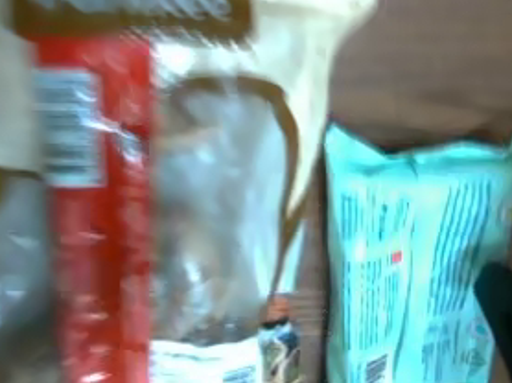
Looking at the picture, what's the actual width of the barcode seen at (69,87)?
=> 0.6 inches.
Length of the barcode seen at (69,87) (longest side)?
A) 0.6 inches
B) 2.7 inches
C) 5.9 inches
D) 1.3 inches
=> D)
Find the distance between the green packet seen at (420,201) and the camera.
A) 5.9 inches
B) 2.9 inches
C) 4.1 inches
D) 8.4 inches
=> D)
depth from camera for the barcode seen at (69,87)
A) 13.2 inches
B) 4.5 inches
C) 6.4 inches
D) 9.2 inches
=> C)
